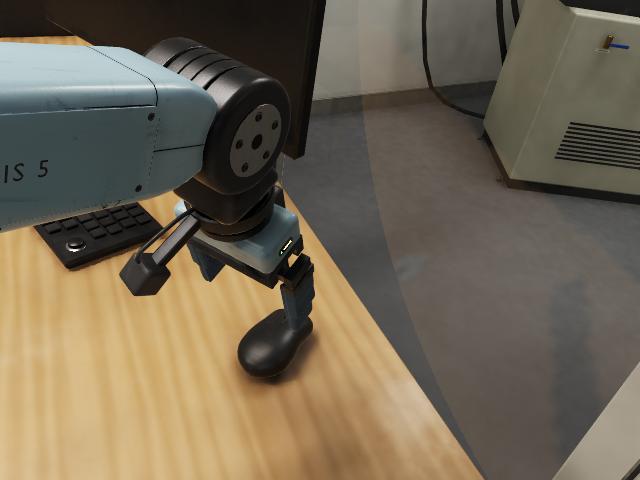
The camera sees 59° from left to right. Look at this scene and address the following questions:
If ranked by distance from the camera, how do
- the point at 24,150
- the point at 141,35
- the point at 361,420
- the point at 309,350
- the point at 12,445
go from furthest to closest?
1. the point at 141,35
2. the point at 309,350
3. the point at 361,420
4. the point at 12,445
5. the point at 24,150

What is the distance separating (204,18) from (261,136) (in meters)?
0.505

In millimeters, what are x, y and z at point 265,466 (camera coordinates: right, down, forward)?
(-53, 219, 547)

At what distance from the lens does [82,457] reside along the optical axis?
0.528 m

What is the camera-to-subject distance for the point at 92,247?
29.00 inches

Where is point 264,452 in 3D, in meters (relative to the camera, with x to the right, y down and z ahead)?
(-0.055, 0.210, 0.558)

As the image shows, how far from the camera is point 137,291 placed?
401mm

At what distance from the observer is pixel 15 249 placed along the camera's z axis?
0.734 meters

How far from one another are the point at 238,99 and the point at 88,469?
0.388 m

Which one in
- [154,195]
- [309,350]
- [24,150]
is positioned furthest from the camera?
[309,350]

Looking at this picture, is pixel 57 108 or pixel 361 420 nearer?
pixel 57 108

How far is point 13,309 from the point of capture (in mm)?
655

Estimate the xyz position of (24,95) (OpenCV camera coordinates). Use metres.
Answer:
(-0.116, -0.057, 0.223)

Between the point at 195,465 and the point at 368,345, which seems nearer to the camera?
the point at 195,465

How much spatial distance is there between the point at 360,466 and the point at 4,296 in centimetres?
45.5

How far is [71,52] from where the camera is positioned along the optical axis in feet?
0.916

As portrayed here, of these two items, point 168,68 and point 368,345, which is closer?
point 168,68

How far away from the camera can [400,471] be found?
56.3cm

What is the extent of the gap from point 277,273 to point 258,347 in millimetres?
181

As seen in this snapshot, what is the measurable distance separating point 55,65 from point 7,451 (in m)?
0.419

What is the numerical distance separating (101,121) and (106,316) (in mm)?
462

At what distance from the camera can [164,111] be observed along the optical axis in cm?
28.5

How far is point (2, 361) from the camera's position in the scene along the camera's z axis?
598mm
